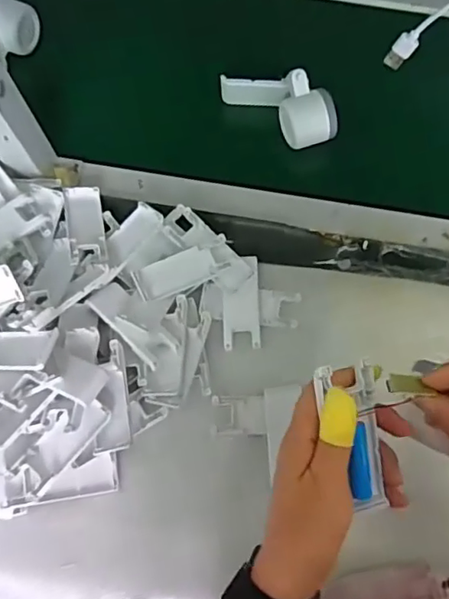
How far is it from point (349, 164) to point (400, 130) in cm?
8.6

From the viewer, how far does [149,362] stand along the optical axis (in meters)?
0.560

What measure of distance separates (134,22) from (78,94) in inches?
4.96

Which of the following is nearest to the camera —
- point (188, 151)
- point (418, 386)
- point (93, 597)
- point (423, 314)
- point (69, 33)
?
point (418, 386)

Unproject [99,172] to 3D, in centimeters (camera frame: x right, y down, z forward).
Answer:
(-14.5, -14.8, 67.6)

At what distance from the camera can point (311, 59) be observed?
32.09 inches

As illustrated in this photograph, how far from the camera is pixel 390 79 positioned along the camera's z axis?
0.778 meters

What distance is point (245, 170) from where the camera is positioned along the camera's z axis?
0.868 m

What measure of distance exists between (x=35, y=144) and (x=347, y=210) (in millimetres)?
350

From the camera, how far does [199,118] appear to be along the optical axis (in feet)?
2.837

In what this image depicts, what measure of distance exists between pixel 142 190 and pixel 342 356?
30.2 cm

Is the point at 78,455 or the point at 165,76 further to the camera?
the point at 165,76

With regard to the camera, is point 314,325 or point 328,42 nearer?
point 314,325

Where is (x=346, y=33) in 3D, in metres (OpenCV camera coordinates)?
(0.172, -0.369, 0.785)

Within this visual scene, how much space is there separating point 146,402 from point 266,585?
278mm

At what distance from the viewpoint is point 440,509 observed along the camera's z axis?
1.742ft

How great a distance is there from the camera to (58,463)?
532 mm

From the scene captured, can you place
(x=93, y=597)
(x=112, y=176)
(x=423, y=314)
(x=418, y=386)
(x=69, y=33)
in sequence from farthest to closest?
1. (x=69, y=33)
2. (x=112, y=176)
3. (x=423, y=314)
4. (x=93, y=597)
5. (x=418, y=386)

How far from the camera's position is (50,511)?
54.3 cm

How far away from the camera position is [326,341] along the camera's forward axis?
0.599 metres

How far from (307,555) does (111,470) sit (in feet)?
0.937

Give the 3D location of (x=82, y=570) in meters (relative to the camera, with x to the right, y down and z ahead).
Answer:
(-0.133, 0.256, 0.536)
